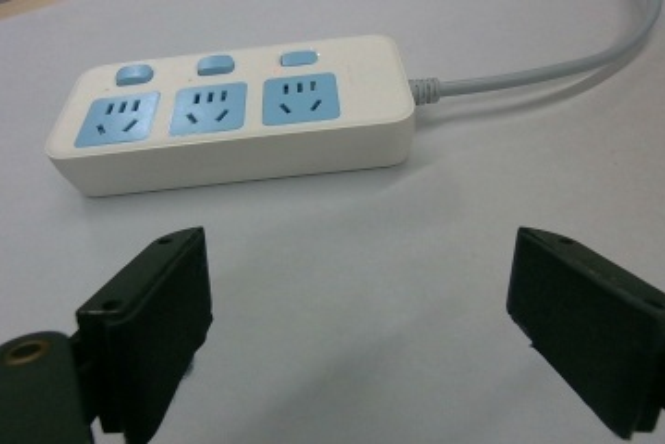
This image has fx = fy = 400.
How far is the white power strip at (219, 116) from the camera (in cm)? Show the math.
Physical span: about 16.3 cm
Edge pixels: (52, 134), (410, 97)
Apparent span = sqrt((410 - 52)^2 + (134 - 97)^2) = 360 px
Depth = focal length * physical span / apparent span = 400 * 16.3 / 360 = 18.1 cm
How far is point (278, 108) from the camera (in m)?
0.180
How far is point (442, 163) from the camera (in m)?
0.195
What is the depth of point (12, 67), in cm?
27.5
